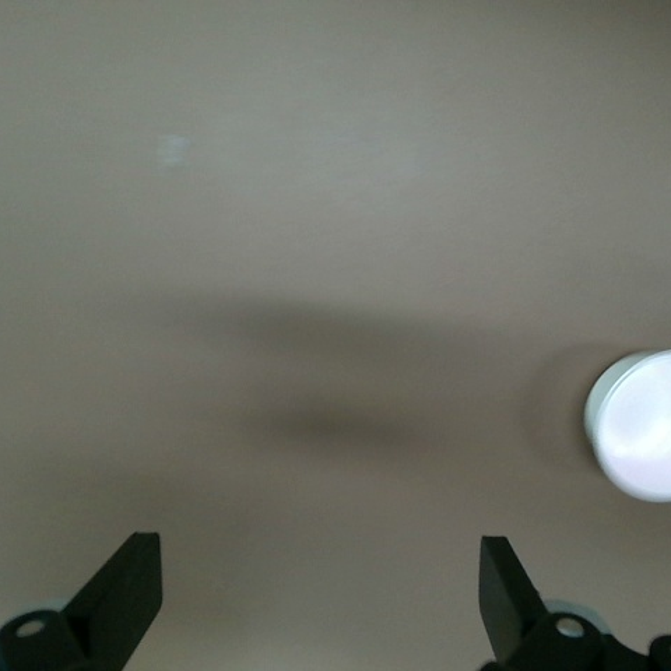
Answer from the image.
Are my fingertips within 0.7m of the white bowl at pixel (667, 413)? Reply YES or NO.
YES
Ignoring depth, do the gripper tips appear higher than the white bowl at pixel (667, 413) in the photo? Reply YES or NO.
NO
